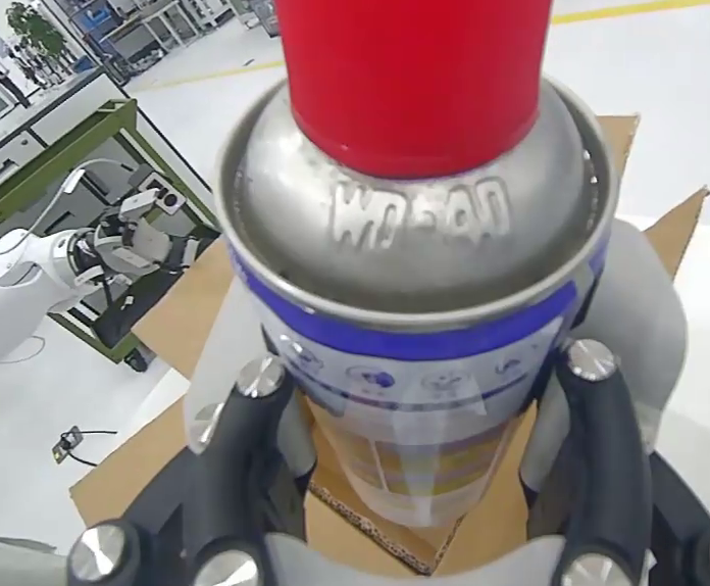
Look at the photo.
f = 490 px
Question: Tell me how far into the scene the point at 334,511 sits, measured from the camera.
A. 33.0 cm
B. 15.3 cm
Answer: A.

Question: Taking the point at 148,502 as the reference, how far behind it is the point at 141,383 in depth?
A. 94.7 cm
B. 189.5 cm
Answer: B.

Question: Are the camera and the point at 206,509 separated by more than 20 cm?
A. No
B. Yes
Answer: A.

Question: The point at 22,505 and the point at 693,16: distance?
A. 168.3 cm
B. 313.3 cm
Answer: B.

